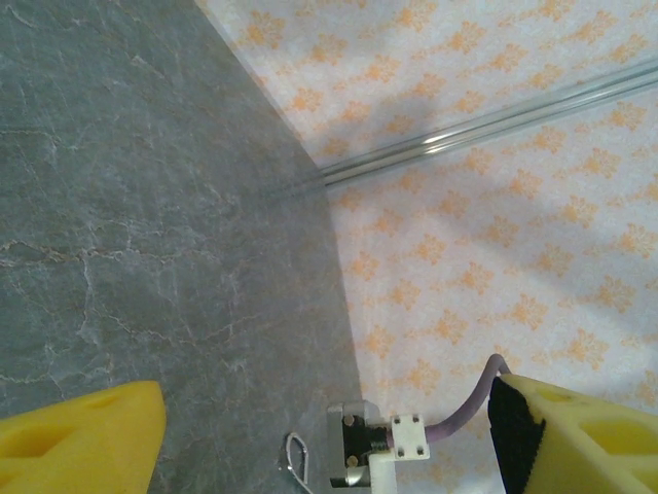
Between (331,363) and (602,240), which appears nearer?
(331,363)

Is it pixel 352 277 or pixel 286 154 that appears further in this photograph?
pixel 352 277

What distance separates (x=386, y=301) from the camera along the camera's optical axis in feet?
2.374

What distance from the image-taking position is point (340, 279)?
69.4 centimetres

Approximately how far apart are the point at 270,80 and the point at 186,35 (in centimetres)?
21.8

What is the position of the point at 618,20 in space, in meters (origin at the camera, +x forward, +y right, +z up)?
(0.581, 0.426, 0.329)

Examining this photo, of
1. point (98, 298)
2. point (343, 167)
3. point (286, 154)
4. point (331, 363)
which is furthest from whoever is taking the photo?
point (343, 167)

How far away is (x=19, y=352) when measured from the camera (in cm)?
16.7

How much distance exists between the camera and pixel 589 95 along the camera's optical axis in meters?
0.689

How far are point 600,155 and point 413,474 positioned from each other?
1.981 feet

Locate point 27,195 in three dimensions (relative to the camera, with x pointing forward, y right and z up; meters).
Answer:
(0.189, -0.140, 0.025)

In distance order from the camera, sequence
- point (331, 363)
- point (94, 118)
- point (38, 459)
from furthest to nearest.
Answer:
1. point (331, 363)
2. point (94, 118)
3. point (38, 459)

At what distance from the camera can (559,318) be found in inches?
24.52

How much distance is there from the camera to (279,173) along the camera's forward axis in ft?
1.747

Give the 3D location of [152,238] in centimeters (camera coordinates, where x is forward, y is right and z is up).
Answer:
(26.6, -11.3, 0.6)

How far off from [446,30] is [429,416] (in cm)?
57.5

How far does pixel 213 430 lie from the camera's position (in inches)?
10.76

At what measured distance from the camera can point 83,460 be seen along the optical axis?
6.4 centimetres

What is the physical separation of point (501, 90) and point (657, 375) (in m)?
0.490

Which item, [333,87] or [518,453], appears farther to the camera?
[333,87]

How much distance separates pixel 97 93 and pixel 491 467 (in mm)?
667

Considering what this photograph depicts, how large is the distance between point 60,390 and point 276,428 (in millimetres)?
214

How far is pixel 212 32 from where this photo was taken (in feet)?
1.456
